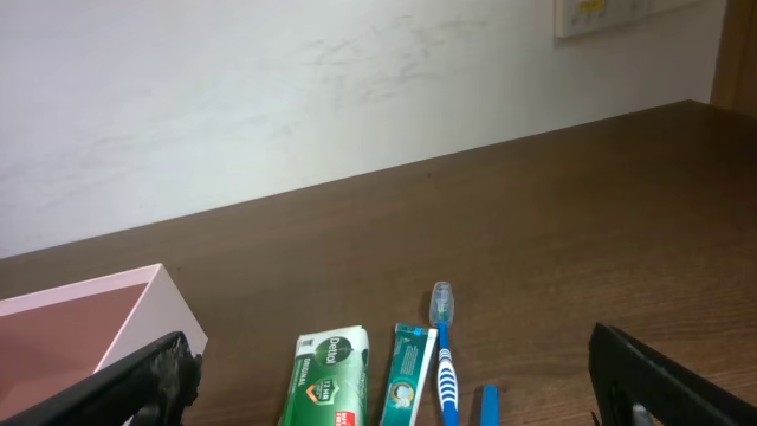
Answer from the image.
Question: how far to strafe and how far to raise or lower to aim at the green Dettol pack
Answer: 0.031 meters to the left, 0.139 meters down

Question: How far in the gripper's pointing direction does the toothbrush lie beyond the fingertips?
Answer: approximately 0.182 meters

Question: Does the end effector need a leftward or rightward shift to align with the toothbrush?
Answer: right

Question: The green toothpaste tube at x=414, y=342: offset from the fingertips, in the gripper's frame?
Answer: 0.029 meters to the right, 0.143 meters down, 0.155 meters forward

